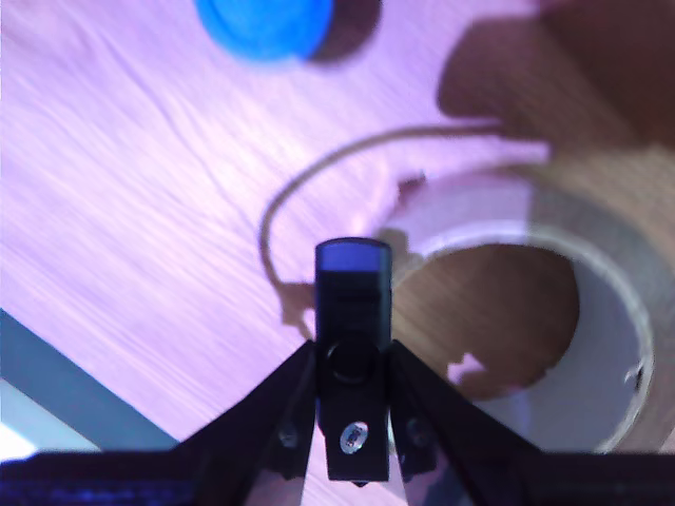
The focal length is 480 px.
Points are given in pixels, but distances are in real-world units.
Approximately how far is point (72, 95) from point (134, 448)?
0.525ft

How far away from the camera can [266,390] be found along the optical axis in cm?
10.1

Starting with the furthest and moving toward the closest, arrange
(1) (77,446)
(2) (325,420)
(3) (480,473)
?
(1) (77,446)
(2) (325,420)
(3) (480,473)

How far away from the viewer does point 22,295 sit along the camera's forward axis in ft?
0.671

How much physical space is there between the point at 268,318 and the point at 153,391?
0.210 feet

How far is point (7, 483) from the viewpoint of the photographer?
0.053 m

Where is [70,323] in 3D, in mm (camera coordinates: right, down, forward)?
(-117, 30, 206)

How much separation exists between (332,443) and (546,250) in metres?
0.108

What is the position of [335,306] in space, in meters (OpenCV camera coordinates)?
(-0.002, 0.014, 0.122)

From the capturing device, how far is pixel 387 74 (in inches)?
6.54

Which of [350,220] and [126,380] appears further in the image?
[126,380]

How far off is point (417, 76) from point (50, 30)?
0.438 feet

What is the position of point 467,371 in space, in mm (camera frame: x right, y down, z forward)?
(49, 47, 191)

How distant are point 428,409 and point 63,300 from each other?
0.175 metres

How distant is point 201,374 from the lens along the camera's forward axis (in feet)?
0.672

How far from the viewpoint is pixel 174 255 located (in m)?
0.192

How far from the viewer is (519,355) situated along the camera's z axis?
187 mm

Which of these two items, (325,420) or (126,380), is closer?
(325,420)

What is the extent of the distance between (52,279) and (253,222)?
91 millimetres

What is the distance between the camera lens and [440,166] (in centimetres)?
17.2

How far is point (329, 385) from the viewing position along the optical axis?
0.384ft

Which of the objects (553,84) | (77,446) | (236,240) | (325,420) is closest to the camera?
(325,420)

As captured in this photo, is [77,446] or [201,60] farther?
[77,446]
